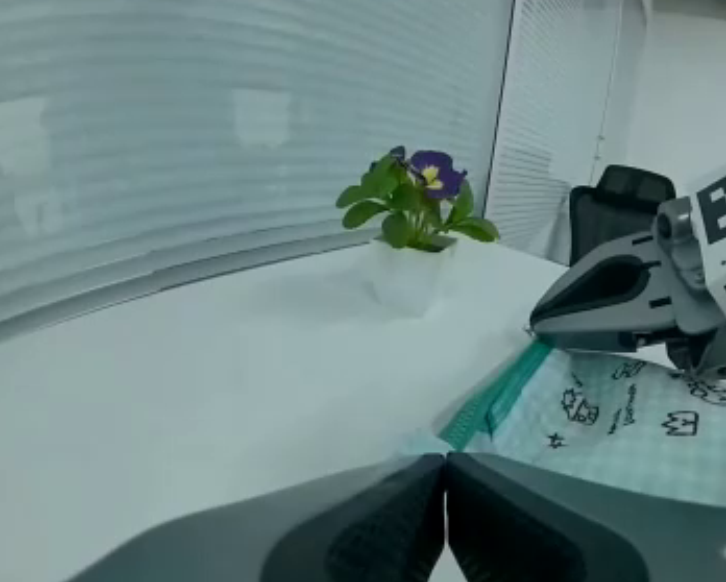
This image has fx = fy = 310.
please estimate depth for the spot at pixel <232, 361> It's about 22.8 cm away.
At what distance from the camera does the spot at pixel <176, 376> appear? It's 21.1 cm away.
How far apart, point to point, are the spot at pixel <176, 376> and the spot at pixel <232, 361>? Roughly 4.1 cm.
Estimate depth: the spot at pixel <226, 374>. That's 21.6 cm.
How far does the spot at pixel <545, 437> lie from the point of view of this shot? Roughly 14.7 cm.
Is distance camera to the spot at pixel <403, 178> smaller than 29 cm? Yes.
